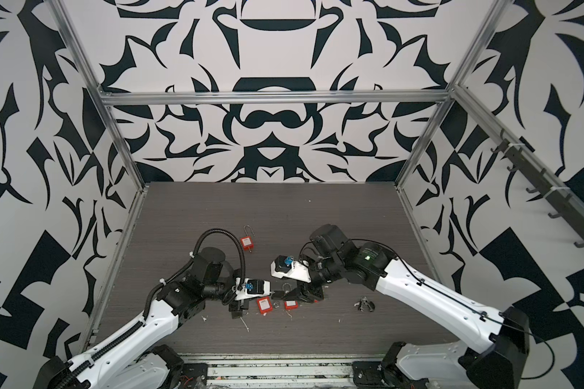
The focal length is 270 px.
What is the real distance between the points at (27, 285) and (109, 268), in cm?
36.2
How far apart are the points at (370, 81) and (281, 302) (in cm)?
81.2
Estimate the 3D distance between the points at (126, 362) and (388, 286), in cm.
48.4
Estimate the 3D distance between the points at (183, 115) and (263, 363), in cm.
88.6
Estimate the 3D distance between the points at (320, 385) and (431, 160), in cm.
90.9
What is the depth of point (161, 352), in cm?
66.2
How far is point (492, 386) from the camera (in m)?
0.434
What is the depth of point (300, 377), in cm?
76.8
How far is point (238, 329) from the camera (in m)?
0.844
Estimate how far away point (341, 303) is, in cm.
88.7
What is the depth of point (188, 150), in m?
1.145
